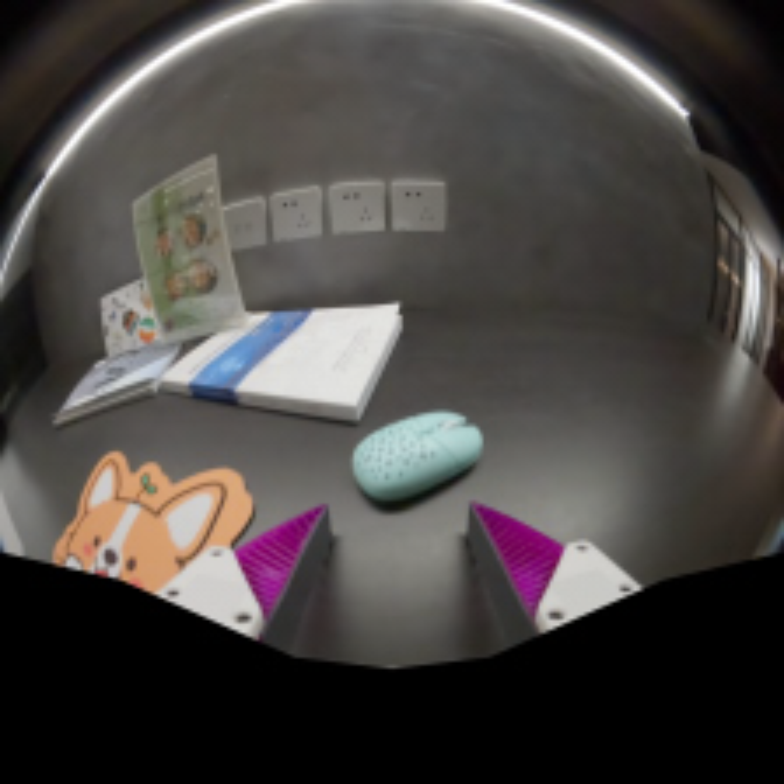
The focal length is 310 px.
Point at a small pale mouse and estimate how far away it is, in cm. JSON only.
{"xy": [407, 460], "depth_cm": 21.1}
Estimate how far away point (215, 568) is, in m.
0.082
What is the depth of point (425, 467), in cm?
21.2
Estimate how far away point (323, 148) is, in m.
0.379
